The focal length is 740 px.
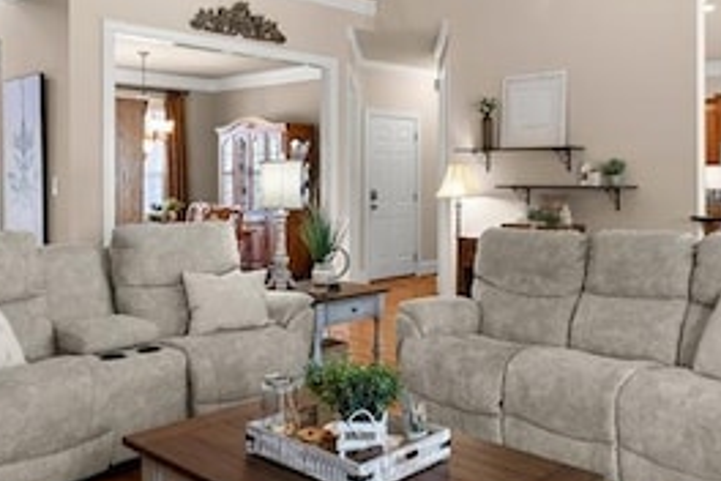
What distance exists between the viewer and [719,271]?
308 cm

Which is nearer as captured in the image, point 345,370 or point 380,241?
point 345,370

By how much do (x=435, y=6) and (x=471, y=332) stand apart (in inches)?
142

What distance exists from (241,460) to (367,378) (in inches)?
18.1

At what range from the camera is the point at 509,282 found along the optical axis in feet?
12.5

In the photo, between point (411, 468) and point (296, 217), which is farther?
point (296, 217)

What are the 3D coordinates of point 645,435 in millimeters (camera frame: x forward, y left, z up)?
(2704, -1092, -734)

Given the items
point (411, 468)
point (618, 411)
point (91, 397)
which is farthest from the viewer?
point (91, 397)

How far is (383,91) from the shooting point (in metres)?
8.76

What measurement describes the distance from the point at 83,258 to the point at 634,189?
11.6ft

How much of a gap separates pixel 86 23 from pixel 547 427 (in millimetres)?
4086

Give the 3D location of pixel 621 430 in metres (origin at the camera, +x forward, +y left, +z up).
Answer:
(2.80, -1.03, -0.73)

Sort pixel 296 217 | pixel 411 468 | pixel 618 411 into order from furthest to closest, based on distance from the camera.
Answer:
pixel 296 217, pixel 618 411, pixel 411 468

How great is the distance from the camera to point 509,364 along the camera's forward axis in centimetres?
322

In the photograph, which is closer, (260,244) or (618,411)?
(618,411)

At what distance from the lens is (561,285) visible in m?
3.61

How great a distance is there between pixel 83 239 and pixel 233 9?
2.03 meters

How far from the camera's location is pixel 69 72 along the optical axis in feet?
17.4

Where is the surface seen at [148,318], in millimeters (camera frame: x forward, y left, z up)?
(4122, 1049, -384)

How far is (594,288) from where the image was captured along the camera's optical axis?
351cm

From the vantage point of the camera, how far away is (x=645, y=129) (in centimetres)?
495

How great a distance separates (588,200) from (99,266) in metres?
3.34

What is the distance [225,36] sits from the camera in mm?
5880
